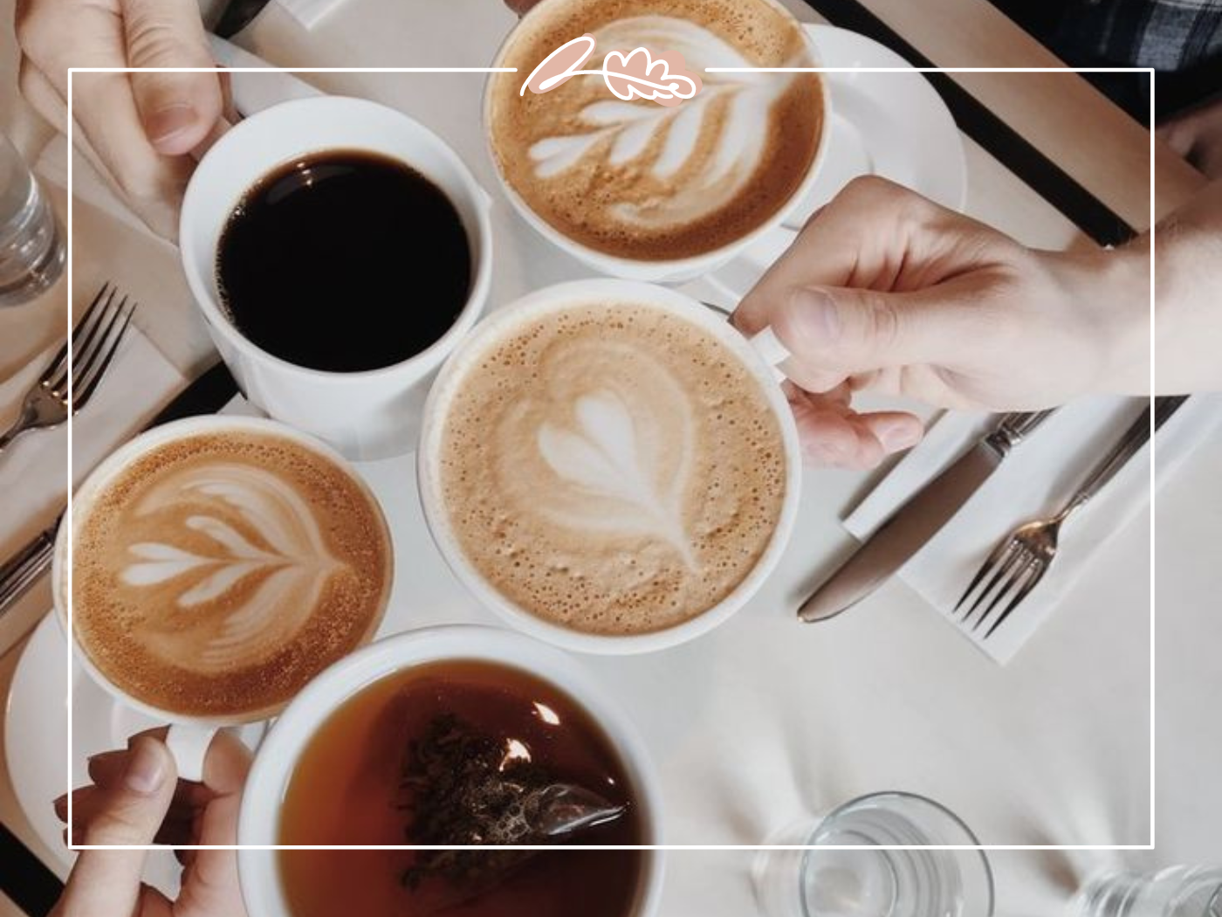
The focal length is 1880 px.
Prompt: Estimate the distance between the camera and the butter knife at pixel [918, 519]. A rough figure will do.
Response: The distance between the lens and the butter knife at pixel [918, 519] is 63 centimetres.

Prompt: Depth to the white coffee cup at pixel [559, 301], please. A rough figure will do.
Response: The white coffee cup at pixel [559, 301] has a depth from the camera of 59 centimetres.

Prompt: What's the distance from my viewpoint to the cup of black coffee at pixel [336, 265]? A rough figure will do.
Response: Seen from the camera, the cup of black coffee at pixel [336, 265] lies at a depth of 60 centimetres.

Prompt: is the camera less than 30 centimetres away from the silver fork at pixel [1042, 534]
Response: Nope.

